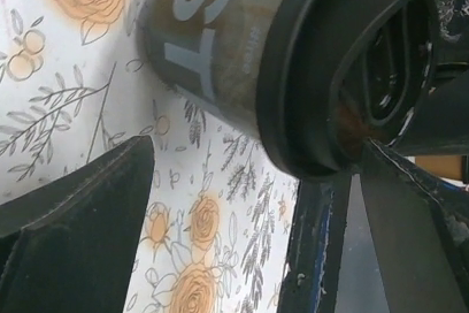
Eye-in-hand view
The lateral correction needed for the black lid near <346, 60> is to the right.
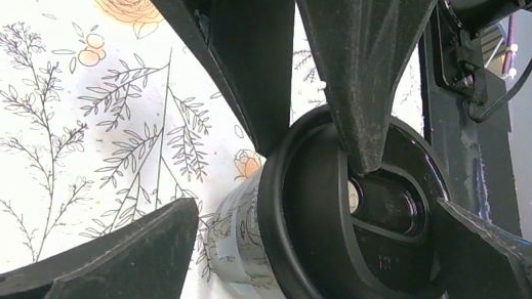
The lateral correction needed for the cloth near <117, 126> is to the left.
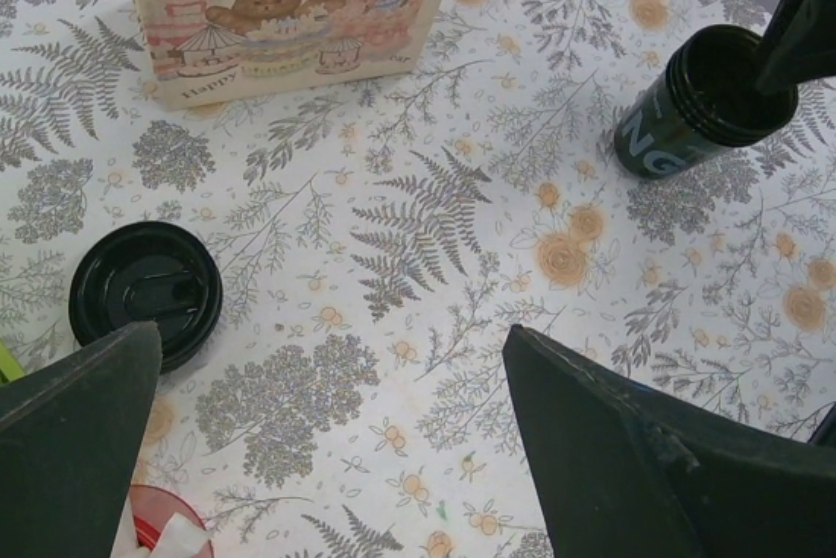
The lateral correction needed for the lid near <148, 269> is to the left.
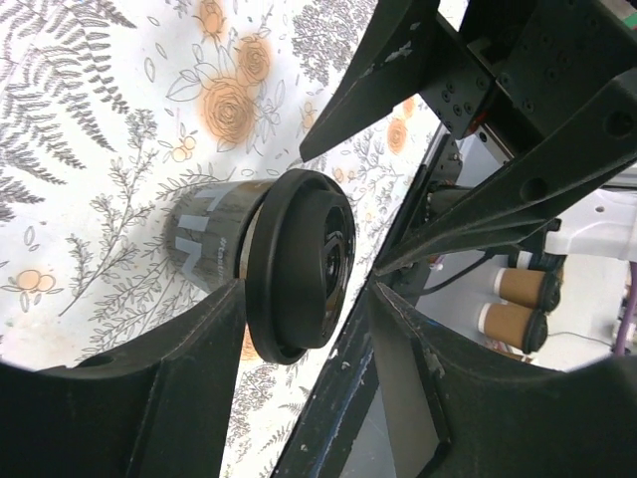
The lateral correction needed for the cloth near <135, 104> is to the left.
